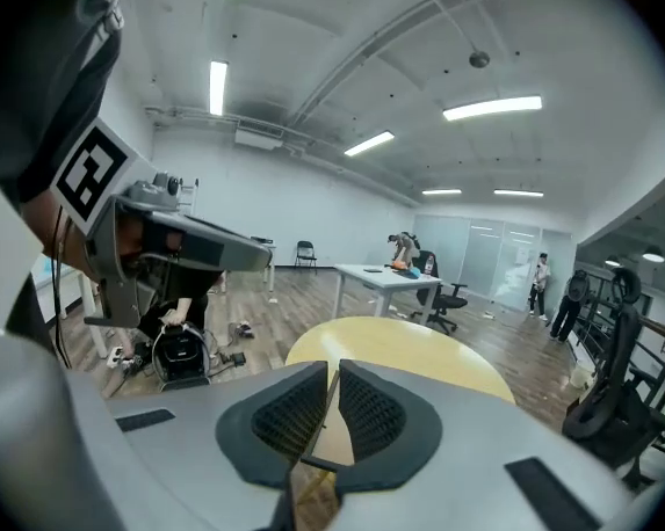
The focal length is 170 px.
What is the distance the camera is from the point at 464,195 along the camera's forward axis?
4.797m

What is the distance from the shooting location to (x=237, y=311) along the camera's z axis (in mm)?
1981

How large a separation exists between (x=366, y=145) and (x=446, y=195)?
4101mm

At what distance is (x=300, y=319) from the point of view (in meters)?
2.048

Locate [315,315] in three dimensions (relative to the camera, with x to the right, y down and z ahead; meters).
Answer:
(-0.225, 0.649, 2.187)

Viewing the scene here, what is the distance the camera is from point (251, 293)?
259.2 cm

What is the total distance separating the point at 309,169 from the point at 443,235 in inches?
191.89

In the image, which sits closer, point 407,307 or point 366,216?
point 407,307

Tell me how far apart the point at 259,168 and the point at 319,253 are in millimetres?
2715

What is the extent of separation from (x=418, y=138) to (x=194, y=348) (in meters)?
5.415

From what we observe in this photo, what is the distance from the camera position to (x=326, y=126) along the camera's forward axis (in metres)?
3.594

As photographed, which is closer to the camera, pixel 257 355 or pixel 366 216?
pixel 257 355

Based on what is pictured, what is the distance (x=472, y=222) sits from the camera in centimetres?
465.1

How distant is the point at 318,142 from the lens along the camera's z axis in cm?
377.3

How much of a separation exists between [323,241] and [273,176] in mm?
2171

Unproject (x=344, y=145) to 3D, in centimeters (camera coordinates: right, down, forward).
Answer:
(32.5, -337.2, 440.2)

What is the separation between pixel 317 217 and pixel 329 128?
2.299 m

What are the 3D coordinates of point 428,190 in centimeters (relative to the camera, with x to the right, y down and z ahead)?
(306.1, -241.4, 498.5)

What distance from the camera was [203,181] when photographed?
3.158 metres

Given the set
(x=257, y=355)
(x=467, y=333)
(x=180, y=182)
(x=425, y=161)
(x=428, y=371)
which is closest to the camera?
(x=428, y=371)

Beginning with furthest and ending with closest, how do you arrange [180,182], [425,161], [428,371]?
[425,161]
[180,182]
[428,371]

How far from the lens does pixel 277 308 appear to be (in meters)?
2.241

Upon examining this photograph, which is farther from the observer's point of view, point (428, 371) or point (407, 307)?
point (407, 307)
